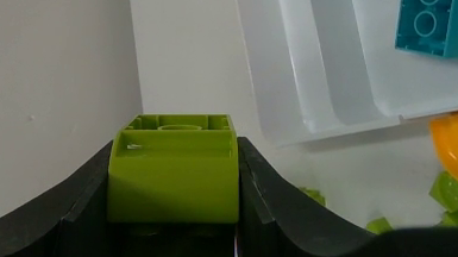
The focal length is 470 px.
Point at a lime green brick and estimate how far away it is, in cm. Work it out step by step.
Location: (173, 169)
Opposite edges: (108, 168), (238, 168)
Span in pixels = 238 - 108 = 130 px
True span ≈ 3.2 cm
Distance = focal length · true span / span in pixels = 470 · 3.2 / 130 = 11.6 cm
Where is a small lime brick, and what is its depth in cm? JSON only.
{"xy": [450, 193], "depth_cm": 25.5}
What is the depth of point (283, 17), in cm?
38.7
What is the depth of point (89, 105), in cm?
79.8
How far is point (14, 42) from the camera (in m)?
0.76
